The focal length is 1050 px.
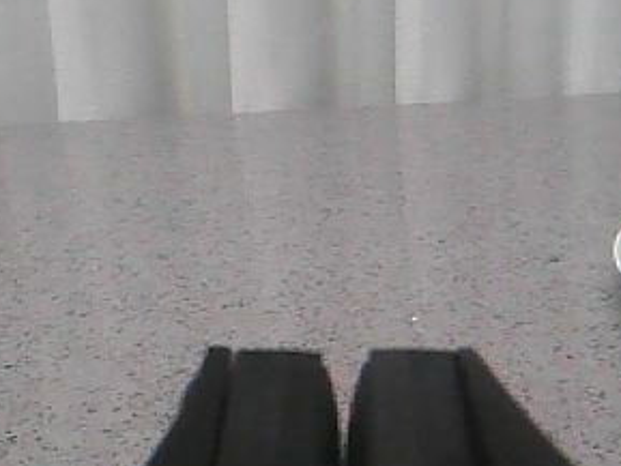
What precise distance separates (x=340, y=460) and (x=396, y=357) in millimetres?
18

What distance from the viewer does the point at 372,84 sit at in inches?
31.70

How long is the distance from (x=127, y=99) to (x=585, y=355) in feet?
1.694

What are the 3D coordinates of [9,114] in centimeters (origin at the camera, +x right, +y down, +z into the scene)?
(-23.3, -9.2, 82.4)

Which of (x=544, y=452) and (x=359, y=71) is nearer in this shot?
(x=544, y=452)

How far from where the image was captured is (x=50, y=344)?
1.387 ft

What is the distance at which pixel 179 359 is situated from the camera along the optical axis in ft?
1.320

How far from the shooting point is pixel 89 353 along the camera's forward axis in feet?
1.358

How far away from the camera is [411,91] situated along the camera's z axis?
2.606 ft

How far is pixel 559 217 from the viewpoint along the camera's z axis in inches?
20.58

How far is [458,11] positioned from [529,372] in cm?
46.4

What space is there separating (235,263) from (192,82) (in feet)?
1.137

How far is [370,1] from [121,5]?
18.8 cm

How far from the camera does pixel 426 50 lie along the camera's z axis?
30.83 inches

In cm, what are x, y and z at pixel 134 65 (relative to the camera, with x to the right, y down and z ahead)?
(-13.5, -12.9, 80.7)

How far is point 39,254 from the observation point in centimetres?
52.5

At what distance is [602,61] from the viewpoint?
2.574ft

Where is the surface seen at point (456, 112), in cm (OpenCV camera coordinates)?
(10.6, -8.7, 75.7)

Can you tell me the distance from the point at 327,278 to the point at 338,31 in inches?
14.69
